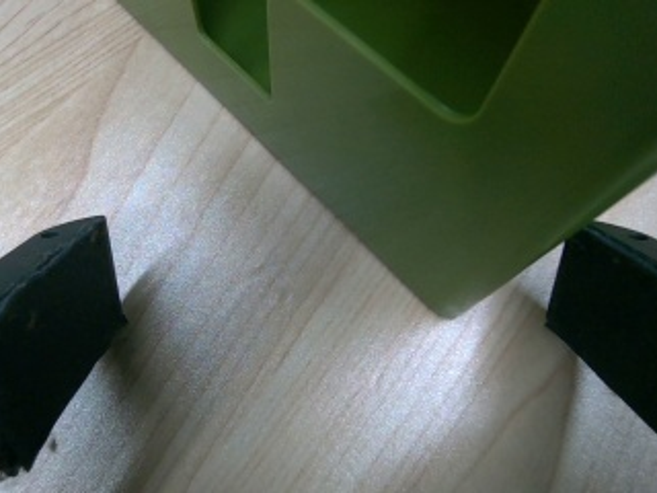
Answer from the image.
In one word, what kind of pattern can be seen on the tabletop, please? Woodgrain
Pixel (391, 93) or pixel (306, 198), which one's closer? Answer in JSON. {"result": "pixel (391, 93)"}
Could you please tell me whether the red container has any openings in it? It's green, and yes, it does.
Estimate the distance between the camera and pixel (475, 374). (Unit: metres) Round it. Answer in JSON. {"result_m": 0.09}
depth check: pixel (251, 352) vs the green box at (442, 124), which is farther
Answer in JSON. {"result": "pixel (251, 352)"}
Not the pixel distance, the real one: how far is pixel (251, 352) from the green box at (442, 124)? (Unit: metres) Round it. Answer in JSON. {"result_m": 0.06}
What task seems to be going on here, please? The gripper seems to be positioning its open jaws around a container's corner, perhaps to grasp it.
